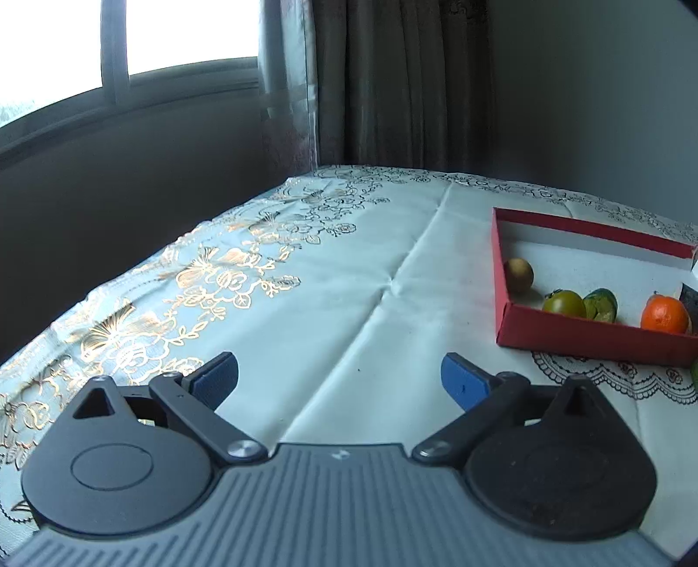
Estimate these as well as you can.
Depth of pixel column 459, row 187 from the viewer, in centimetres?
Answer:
48.3 cm, roughly.
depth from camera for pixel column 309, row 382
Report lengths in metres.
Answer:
Pixel column 309, row 382 sits about 0.181 m away.
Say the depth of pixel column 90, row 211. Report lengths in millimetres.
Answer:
Approximately 574 mm.
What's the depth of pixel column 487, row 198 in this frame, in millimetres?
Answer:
Somewhere near 444 mm.
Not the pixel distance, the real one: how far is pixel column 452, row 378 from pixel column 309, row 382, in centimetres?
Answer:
Roughly 8.7 cm.
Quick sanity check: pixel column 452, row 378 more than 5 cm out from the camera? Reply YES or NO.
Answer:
YES
